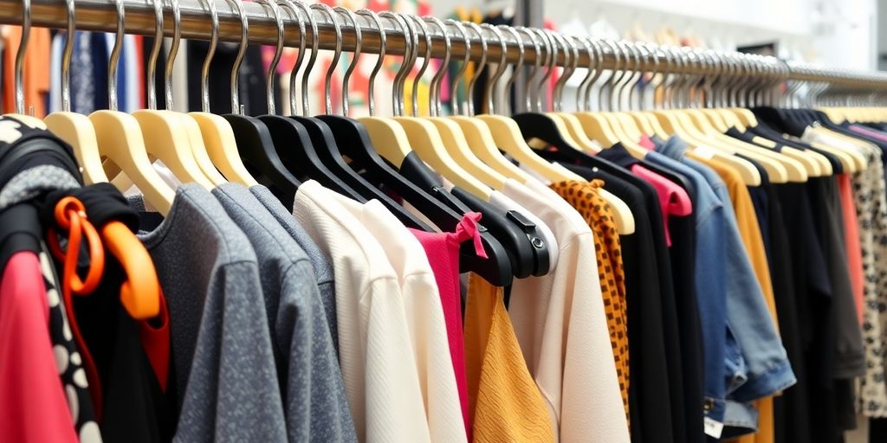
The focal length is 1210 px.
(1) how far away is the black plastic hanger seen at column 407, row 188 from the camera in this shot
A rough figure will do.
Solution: about 1.4 metres
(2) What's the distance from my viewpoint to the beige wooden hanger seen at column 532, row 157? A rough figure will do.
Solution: about 1.7 metres
